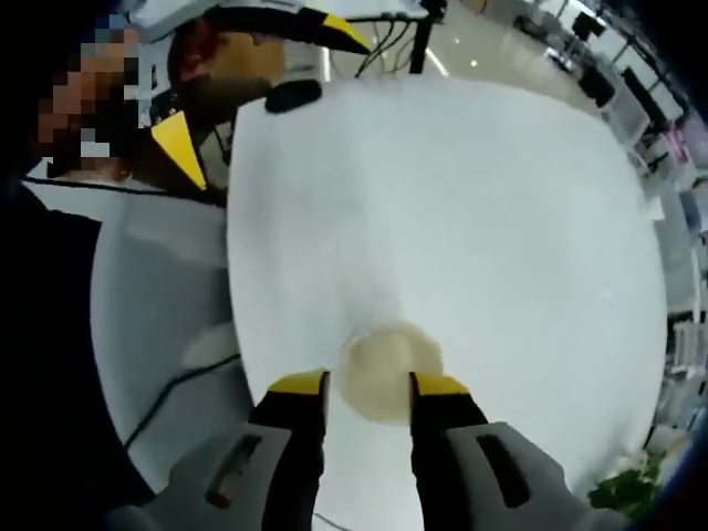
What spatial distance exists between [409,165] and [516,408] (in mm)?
370

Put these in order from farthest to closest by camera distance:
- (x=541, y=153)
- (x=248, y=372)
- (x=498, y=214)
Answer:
(x=541, y=153)
(x=498, y=214)
(x=248, y=372)

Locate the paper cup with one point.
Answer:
(387,371)

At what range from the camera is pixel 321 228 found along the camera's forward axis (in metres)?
0.272

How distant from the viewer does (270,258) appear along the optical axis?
0.264m

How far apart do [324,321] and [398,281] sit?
94mm

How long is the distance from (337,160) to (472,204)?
0.622 feet

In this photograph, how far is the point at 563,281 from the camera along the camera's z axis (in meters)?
0.266

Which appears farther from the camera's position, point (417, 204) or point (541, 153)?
point (541, 153)

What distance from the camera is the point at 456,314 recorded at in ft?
0.841

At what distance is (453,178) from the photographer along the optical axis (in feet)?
0.944

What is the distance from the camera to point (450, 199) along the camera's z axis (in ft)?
0.924

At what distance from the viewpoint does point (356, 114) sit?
1.004 feet

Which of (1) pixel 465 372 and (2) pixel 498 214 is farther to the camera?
(2) pixel 498 214

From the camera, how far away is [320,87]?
12.11 inches

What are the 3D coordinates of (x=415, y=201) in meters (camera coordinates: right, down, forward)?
(0.062, -0.084, 0.280)

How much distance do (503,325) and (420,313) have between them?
11.5 centimetres

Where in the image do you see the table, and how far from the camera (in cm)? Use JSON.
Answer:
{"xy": [497, 221], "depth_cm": 27.8}

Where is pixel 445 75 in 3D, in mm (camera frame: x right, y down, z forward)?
(163, -397, 336)
